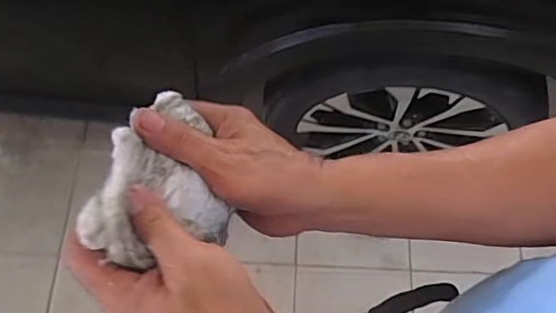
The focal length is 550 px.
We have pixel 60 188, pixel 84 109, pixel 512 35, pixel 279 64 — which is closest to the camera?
pixel 512 35

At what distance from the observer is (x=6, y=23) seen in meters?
1.051

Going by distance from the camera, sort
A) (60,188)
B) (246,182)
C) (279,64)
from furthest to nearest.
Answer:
1. (60,188)
2. (279,64)
3. (246,182)

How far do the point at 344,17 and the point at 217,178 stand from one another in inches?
20.89

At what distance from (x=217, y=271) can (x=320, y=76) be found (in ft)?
2.385

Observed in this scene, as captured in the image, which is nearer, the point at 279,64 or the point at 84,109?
the point at 279,64

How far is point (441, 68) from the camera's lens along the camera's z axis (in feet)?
3.069

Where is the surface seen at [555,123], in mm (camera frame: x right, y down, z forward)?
(200, -23, 387)

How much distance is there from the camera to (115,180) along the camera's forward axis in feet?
1.107

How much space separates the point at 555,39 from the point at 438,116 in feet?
1.096

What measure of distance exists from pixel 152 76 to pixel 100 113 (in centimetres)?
21.6

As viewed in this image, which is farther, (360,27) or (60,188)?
(60,188)

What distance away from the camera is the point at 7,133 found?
153.8 cm

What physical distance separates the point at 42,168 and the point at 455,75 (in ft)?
3.574

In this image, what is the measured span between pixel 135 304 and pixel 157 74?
2.707 ft

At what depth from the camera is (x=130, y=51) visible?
1055 mm

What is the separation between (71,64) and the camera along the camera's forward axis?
112.5 centimetres

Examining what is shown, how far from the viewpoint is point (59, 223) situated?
55.84 inches

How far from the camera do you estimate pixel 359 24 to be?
32.90 inches

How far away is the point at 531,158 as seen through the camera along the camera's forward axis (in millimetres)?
377

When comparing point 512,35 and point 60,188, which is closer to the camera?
point 512,35

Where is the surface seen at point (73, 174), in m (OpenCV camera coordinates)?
(-0.529, 0.046, 1.482)

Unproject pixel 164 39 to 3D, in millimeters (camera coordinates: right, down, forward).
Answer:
(-202, -211, 1004)
